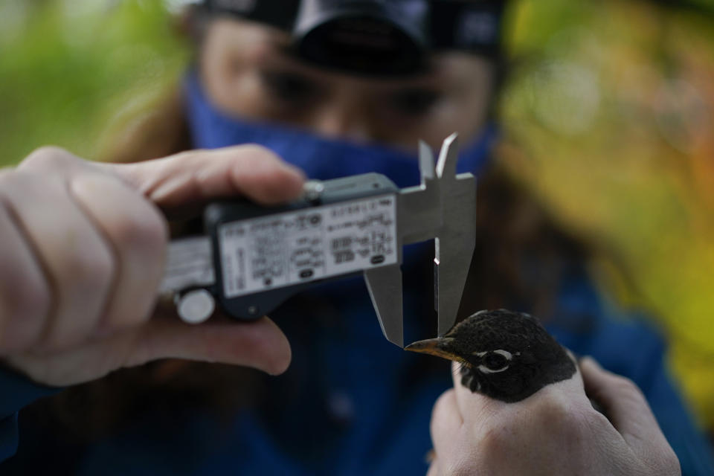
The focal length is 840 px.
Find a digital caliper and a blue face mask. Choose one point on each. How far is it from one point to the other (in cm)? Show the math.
Digital caliper: at (330, 245), depth: about 29.4 cm
Blue face mask: at (314, 146), depth: about 53.7 cm
Offset in the image plane: about 6.4 cm
Depth offset = 53.7 - 29.4 = 24.3 cm
Distance = sqrt(offset in the image plane^2 + depth offset^2) = sqrt(6.4^2 + 24.3^2) = 25.1 cm
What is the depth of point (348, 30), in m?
0.45
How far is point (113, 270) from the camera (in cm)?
26.3
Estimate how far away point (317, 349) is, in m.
0.62
